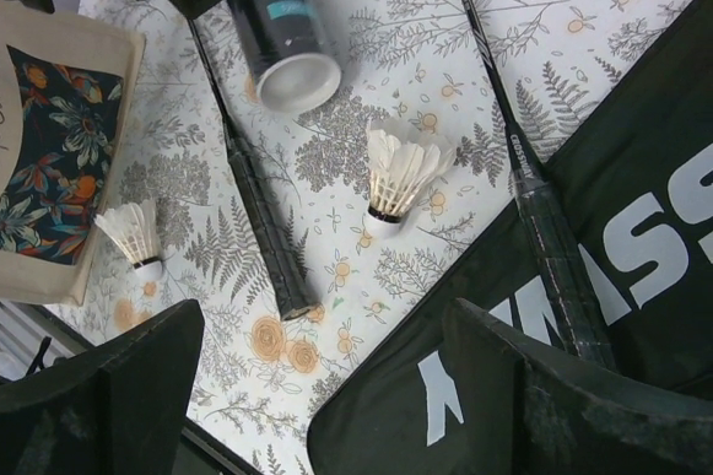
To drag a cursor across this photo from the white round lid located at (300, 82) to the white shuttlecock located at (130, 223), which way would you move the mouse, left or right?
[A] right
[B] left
B

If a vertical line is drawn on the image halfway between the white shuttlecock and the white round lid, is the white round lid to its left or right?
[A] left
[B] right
B

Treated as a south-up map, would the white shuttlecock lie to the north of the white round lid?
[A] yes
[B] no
A

